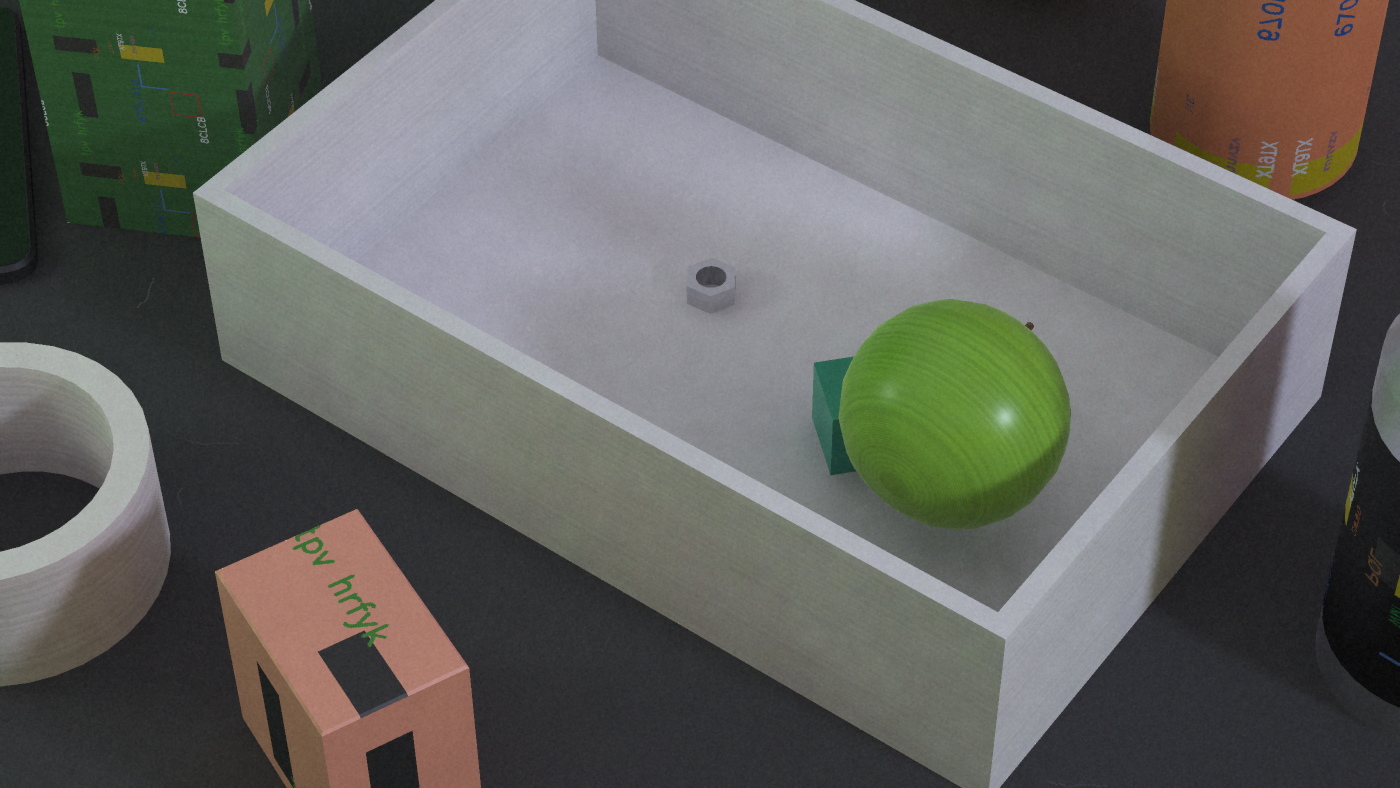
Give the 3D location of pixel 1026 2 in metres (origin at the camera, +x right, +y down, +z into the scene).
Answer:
(0.122, -0.146, 1.108)

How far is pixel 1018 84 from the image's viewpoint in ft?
3.156

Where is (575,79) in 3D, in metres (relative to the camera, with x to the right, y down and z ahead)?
(-0.045, -0.114, 1.075)

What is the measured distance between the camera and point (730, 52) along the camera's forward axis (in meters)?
1.037

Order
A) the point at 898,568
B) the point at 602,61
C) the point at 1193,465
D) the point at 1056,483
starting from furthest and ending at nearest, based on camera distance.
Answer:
the point at 602,61 → the point at 1056,483 → the point at 1193,465 → the point at 898,568

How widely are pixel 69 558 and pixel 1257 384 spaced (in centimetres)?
35.7

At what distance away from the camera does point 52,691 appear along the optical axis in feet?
2.915

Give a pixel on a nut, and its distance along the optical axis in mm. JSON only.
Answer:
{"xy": [707, 277], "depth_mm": 1000}

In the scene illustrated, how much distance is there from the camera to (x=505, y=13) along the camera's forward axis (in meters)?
1.020

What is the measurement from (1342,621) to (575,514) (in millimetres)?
230

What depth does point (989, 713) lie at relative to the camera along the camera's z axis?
83.1cm

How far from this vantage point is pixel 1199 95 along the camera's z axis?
3.295 ft

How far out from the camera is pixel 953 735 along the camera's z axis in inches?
33.42

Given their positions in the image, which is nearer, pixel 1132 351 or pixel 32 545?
pixel 32 545

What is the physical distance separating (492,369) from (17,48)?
296mm

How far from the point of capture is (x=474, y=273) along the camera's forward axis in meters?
1.006

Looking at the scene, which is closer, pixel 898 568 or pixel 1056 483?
pixel 898 568

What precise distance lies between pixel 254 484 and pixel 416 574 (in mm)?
66
